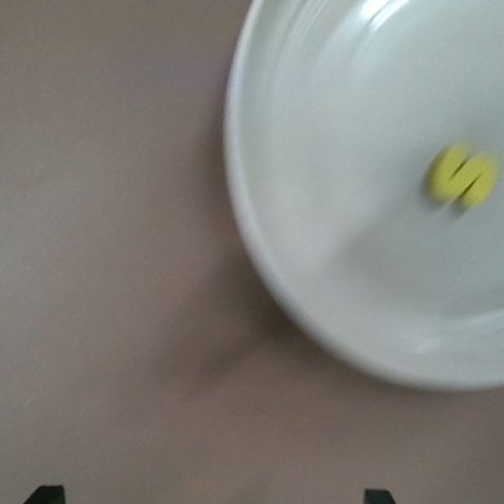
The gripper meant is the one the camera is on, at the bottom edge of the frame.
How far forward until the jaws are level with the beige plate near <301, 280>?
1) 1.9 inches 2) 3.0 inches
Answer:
1
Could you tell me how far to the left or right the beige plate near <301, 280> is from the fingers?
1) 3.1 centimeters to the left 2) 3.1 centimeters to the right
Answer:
2
